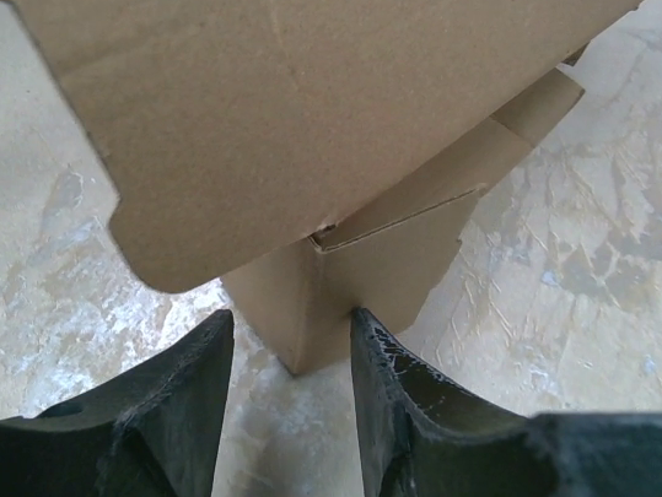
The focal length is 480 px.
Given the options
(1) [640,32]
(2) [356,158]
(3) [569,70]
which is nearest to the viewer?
(2) [356,158]

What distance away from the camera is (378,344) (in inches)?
4.57

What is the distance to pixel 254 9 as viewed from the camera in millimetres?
75

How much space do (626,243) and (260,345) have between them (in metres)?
0.190

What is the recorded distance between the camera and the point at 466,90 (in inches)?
4.72

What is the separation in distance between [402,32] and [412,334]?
0.132 meters

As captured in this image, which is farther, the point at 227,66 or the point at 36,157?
the point at 36,157

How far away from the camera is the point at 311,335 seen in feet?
0.507

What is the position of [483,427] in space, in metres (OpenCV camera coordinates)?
(0.020, 0.024, 0.064)

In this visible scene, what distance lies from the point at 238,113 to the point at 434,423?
0.055 metres

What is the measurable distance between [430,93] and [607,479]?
0.305 feet

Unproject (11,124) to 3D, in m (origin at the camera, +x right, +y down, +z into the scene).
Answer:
(-0.154, -0.060, 0.223)

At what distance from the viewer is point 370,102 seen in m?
0.097

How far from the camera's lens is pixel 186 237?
0.073 metres

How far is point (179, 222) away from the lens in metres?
0.071

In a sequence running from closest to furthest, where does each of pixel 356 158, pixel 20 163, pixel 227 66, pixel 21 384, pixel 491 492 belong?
pixel 491 492
pixel 227 66
pixel 356 158
pixel 21 384
pixel 20 163

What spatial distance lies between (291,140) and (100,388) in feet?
0.186

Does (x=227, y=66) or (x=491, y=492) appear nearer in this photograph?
(x=491, y=492)

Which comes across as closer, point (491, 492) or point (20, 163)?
point (491, 492)

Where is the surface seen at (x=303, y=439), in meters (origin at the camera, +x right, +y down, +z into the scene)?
(-0.010, 0.070, 0.176)

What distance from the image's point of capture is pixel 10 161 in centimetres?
21.3

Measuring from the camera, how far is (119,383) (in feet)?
0.288

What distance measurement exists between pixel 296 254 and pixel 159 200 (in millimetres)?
56
